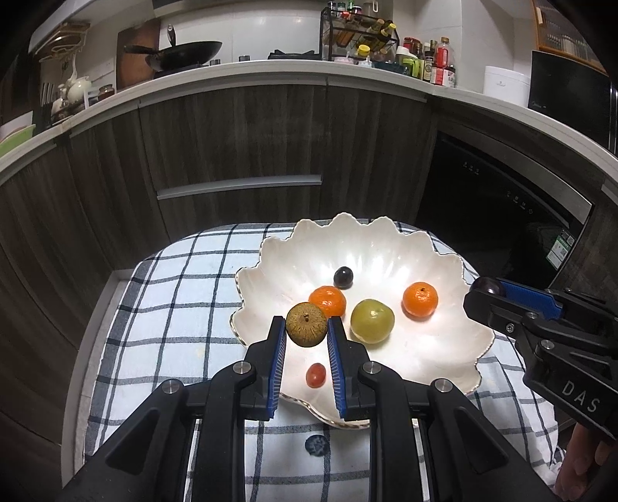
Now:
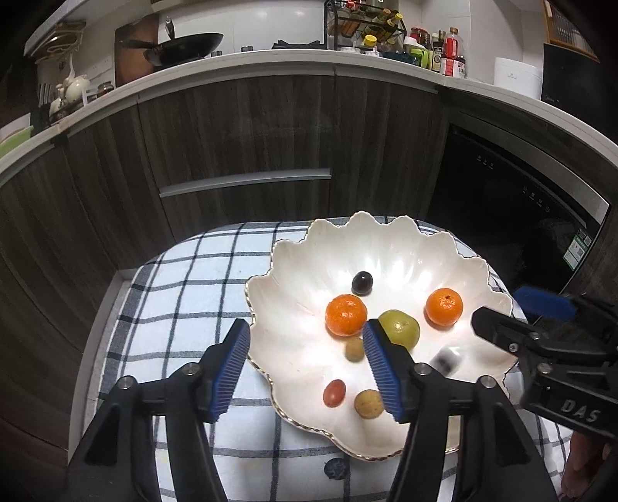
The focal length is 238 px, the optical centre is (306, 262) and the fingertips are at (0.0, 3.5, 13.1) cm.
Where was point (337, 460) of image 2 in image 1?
[317, 436]
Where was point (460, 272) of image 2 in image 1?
[436, 267]
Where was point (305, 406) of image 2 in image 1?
[289, 384]
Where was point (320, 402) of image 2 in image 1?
[303, 382]
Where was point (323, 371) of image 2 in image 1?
[305, 354]
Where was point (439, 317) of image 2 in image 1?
[414, 308]
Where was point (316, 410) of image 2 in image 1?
[299, 389]
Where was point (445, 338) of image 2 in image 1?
[419, 327]
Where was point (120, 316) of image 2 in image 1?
[120, 306]
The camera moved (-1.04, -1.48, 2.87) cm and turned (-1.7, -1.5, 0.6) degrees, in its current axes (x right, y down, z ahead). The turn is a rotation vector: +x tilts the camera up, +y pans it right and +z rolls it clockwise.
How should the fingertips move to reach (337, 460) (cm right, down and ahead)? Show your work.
Match in image 1: (317, 436)
Lens distortion: too large to triangulate
Depth by eye ≈ 14.5 cm
Right of the camera ≈ 2.6 cm
Down from the camera ≈ 16.4 cm
From the fingertips = (right, down, depth) − fingertips = (2.6, 16.4, 14.5) − (0.0, 3.5, 13.1) = (2.6, 12.9, 1.4) cm
If I closed now, would that point be between the fingertips? no
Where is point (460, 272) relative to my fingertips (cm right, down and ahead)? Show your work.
Match in image 1: (436, 267)
Lens distortion: too large to triangulate
Depth by eye ≈ 25.4 cm
Right of the camera ≈ 19.3 cm
Down from the camera ≈ 1.2 cm
From the fingertips = (right, down, depth) − fingertips = (19.3, 1.2, 25.4) − (0.0, 3.5, 13.1) = (19.3, -2.3, 12.3) cm
If I closed now, would that point be between the fingertips? no
